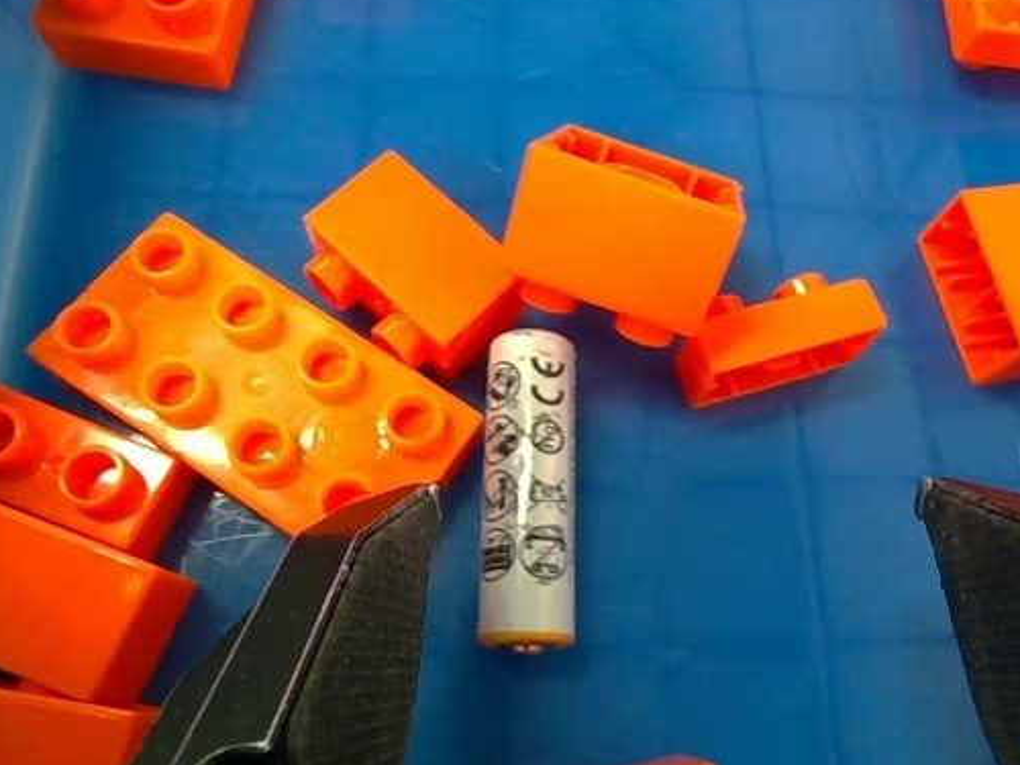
Which way the orange brick at pixel (207,355) moves to reach the white alkaline battery, left or right in the image: right.
Vertical direction in the photo, the orange brick at pixel (207,355) to the white alkaline battery: down.
